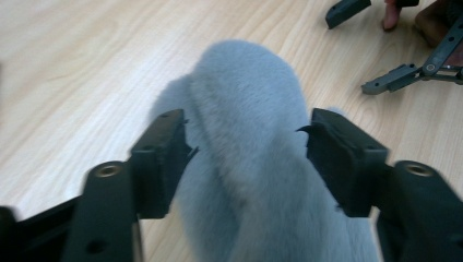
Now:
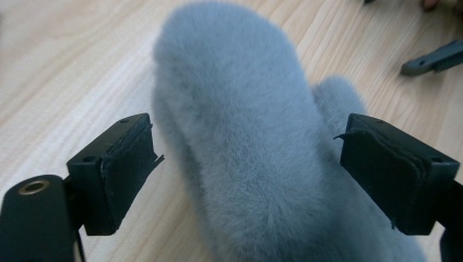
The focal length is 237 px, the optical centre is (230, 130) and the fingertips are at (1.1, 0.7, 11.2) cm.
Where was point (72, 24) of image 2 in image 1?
[64, 68]
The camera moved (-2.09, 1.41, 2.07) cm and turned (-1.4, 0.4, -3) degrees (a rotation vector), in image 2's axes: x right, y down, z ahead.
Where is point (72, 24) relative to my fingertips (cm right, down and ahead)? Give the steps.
In image 1: (64, 68)
Lens distortion: small
Without the rotation = (64, 68) rotated by (1.4, -0.4, 3) degrees = (64, 53)
Parallax in y = 53 - 24 = 29 px
Pixels from centre = 53 - 130 = -77 px
Depth = (focal length × move down - pixels from centre × move ahead) / parallax = (237 × 1.41 - (-77) × 2.07) / 29 = (334.17 - (-159.39)) / 29 = 493.56 / 29 = 17.0 cm
Right of the camera ≈ -11.5 cm
Down from the camera ≈ -7.7 cm
From the fingertips = (right, down, depth) - fingertips = (-11.5, -7.7, 17.0) - (1.1, 0.7, 11.2) = (-12.6, -8.4, 5.8) cm
Between the fingers? no
